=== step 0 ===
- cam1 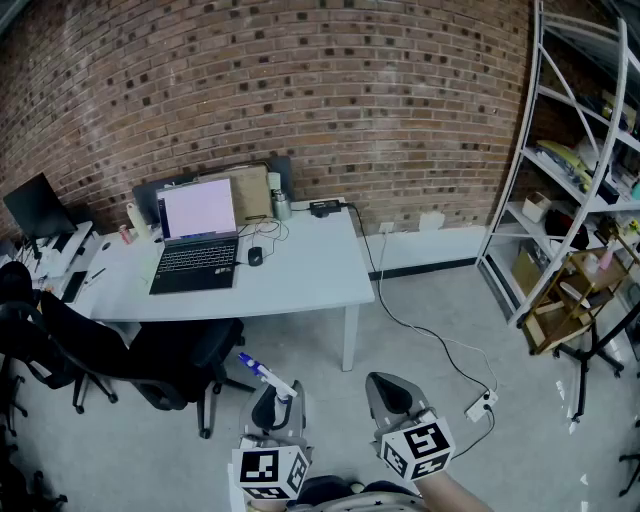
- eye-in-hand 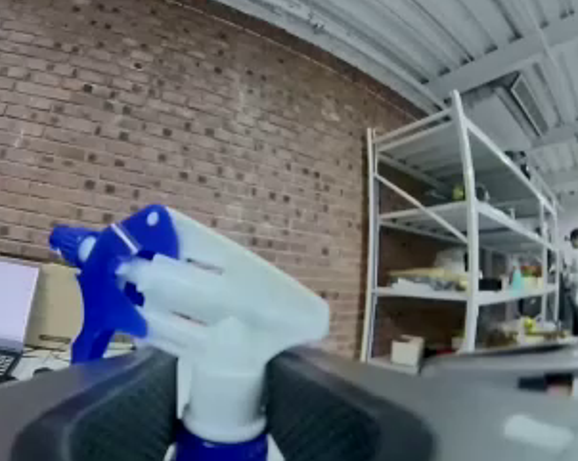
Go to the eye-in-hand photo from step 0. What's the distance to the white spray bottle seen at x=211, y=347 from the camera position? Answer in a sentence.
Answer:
Looking through the camera, the white spray bottle seen at x=211, y=347 is about 0.098m away.
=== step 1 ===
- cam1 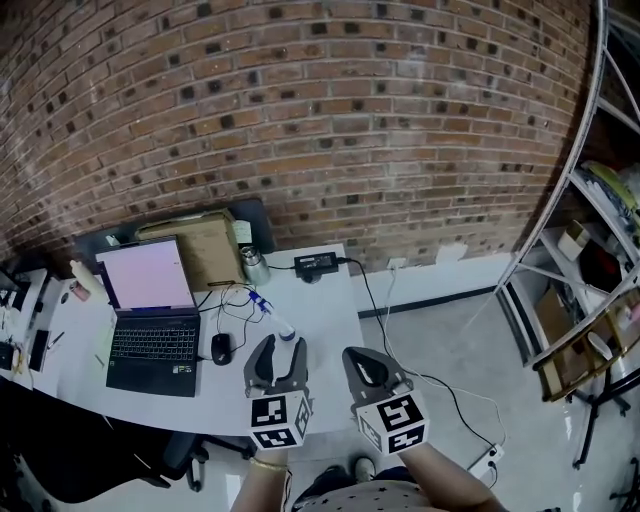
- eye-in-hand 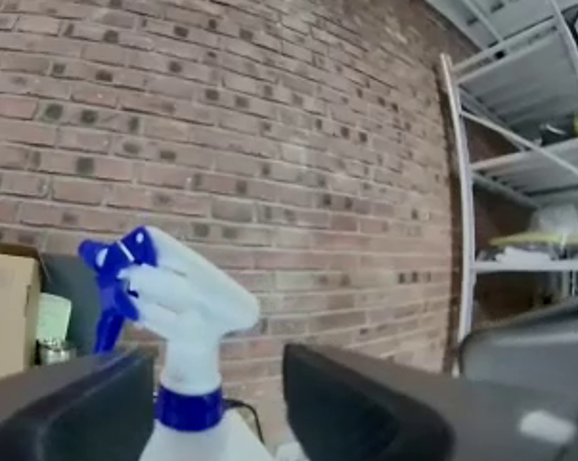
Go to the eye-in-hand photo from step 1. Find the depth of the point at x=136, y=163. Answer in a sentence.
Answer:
In camera coordinates, the point at x=136, y=163 has a depth of 0.560m.
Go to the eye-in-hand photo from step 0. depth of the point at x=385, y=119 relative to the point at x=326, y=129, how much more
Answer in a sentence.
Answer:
The additional distance from the camera to the point at x=385, y=119, beyond the point at x=326, y=129, is 0.389m.
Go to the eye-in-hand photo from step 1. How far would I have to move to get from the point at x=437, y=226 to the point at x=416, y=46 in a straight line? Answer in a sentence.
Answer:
Going straight from the point at x=437, y=226 to the point at x=416, y=46 covers 0.841m.
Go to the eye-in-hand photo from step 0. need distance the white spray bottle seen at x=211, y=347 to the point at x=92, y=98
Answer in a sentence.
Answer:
The direct distance between the white spray bottle seen at x=211, y=347 and the point at x=92, y=98 works out to 1.215m.
